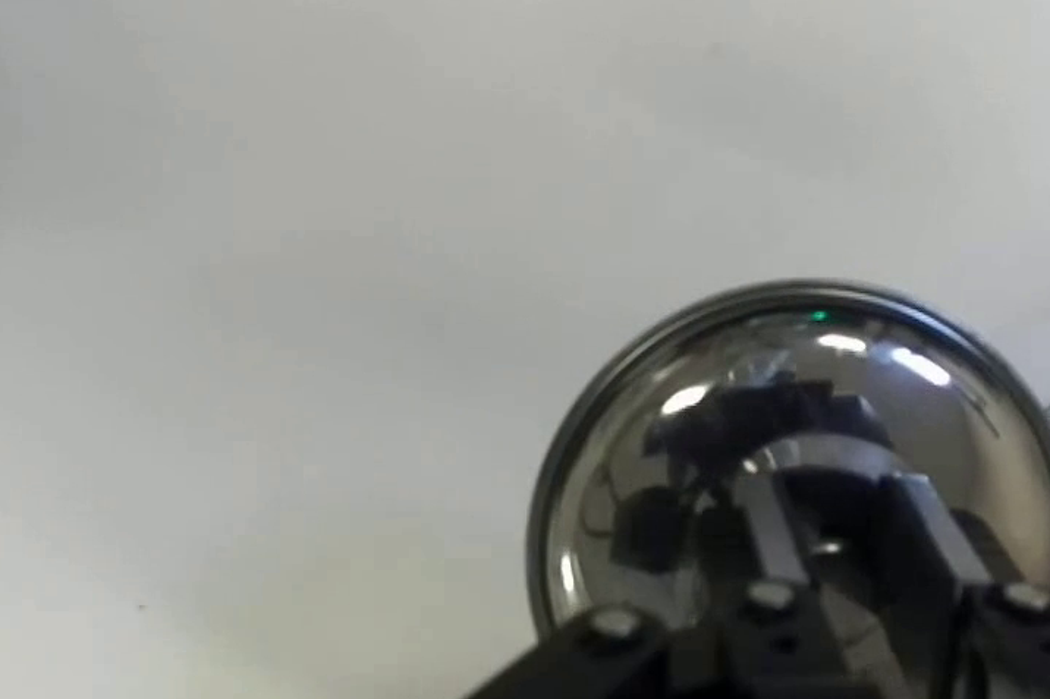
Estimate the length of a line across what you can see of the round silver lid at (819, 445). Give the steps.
Actual span ≈ 9.1 cm
Edges: (543, 468), (1049, 427)
Span in the image = √((1049 - 543)² + (468 - 427)²) = 508 px
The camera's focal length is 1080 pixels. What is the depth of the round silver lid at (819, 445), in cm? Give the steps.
Distance = focal length · actual span / span in the image = 1080 · 9.1 / 508 = 19.3 cm
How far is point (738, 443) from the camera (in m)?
0.185
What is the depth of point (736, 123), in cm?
27.6
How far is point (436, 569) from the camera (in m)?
0.314
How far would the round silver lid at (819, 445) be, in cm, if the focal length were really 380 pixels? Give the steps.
Distance = focal length · actual span / span in the image = 380 · 9.1 / 508 = 6.8 cm
